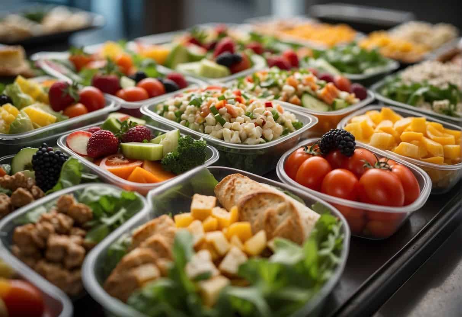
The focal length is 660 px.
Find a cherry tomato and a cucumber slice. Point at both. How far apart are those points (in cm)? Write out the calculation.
Cherry tomato: at (381, 188), depth ~ 48.8 cm
Cucumber slice: at (142, 150), depth ~ 53.9 cm
Difference across the image ~ 18.6 cm
Depth difference = 53.9 - 48.8 = 5.1 cm
Total distance = sqrt(difference across the image**2 + depth difference**2) = sqrt(18.6**2 + 5.1**2) = 19.3 cm
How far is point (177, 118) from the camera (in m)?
0.60
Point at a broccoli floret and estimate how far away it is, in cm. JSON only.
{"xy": [185, 155], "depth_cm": 52.6}
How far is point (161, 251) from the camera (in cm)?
42.9
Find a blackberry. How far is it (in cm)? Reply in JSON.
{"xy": [47, 166], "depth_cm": 50.4}
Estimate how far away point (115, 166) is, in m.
0.53
